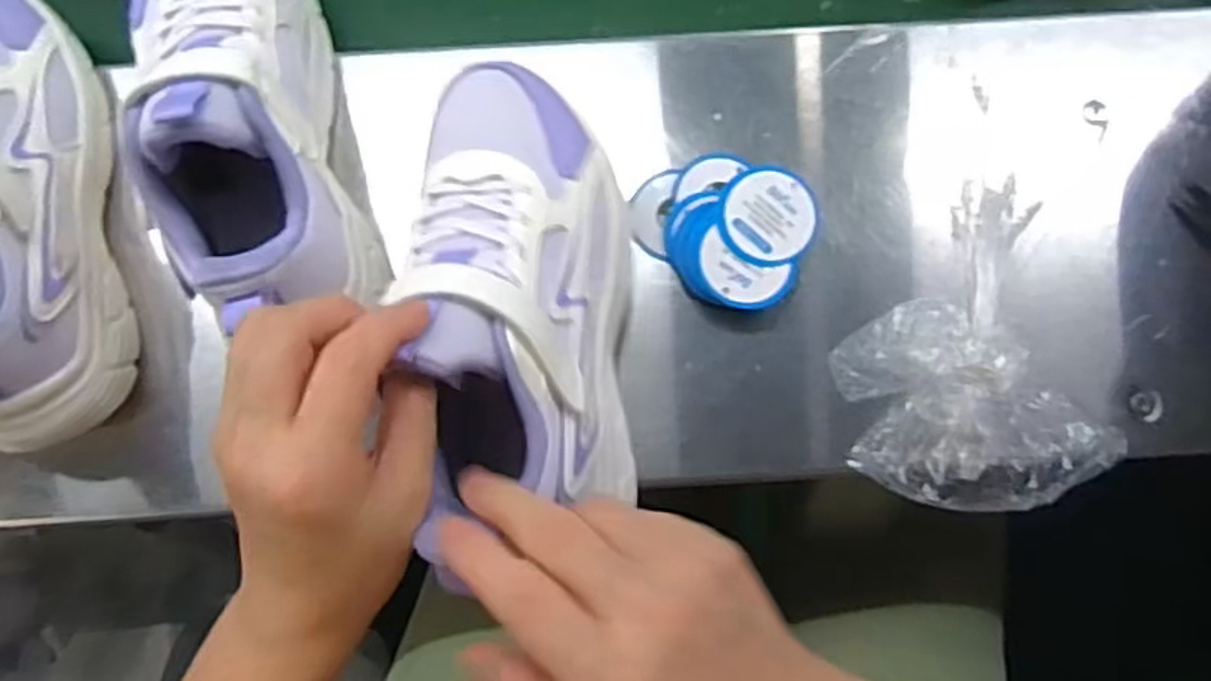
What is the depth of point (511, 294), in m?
0.321
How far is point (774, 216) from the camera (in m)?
0.447
